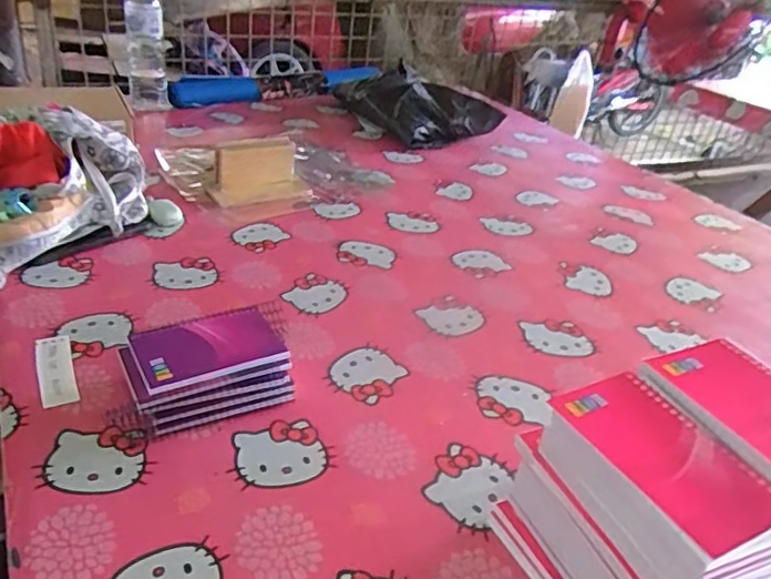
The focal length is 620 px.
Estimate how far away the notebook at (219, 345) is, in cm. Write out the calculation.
Opposite edges: (137, 368), (276, 329)
Actual size: about 13.4 cm
Apparent size = sqrt((276 - 137)^2 + (368 - 329)^2) = 144 px
Distance from the camera = focal length * actual size / apparent size = 620 * 13.4 / 144 = 57.7 cm
